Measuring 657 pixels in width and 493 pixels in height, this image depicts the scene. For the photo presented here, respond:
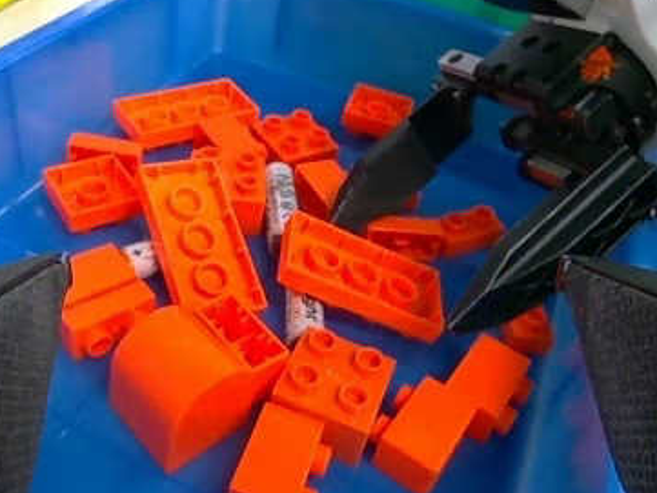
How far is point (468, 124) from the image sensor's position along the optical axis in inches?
11.38

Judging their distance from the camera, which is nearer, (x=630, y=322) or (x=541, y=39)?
(x=630, y=322)

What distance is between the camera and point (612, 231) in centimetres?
22.0

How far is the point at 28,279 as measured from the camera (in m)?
0.086

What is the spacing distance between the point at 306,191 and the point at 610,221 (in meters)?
0.118

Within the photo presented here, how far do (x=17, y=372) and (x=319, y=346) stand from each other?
148 mm

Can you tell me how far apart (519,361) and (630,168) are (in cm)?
6.8

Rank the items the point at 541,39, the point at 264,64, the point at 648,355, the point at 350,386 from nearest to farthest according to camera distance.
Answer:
the point at 648,355 < the point at 350,386 < the point at 541,39 < the point at 264,64

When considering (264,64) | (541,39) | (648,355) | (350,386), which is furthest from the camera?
(264,64)

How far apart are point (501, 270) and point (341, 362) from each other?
5.5 centimetres

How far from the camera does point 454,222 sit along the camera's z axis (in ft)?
0.941

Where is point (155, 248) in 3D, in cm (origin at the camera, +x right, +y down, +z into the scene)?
(-6.0, 0.1, 24.4)

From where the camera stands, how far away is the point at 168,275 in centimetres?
23.7

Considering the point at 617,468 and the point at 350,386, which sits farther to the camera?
the point at 350,386

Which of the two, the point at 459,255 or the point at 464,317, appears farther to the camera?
the point at 459,255

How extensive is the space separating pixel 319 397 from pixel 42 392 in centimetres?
12.8

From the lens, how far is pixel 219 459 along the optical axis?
20.8cm

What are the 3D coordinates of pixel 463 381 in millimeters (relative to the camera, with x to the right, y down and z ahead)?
(41, 42, 228)

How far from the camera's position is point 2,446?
0.242ft

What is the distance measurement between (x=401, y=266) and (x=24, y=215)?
5.65 inches

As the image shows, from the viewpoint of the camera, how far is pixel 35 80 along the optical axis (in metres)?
0.256

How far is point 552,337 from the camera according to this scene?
9.71 inches

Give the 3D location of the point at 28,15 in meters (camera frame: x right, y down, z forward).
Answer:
(-0.175, -0.135, 0.398)
